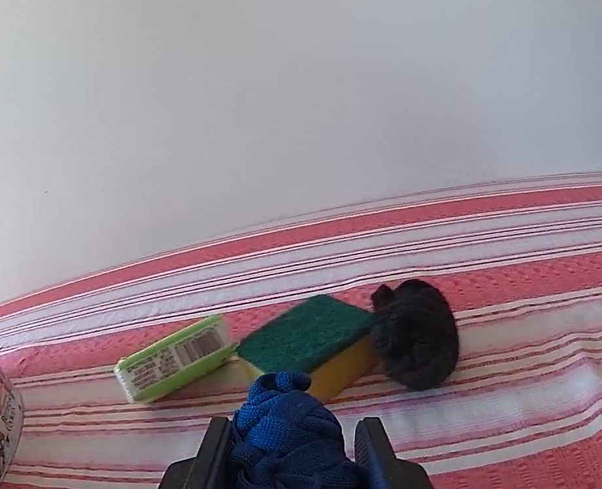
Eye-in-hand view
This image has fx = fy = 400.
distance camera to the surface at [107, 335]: 33cm.
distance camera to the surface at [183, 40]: 42cm.
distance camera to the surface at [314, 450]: 9cm.
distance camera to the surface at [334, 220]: 45cm.
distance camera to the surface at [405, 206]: 45cm.
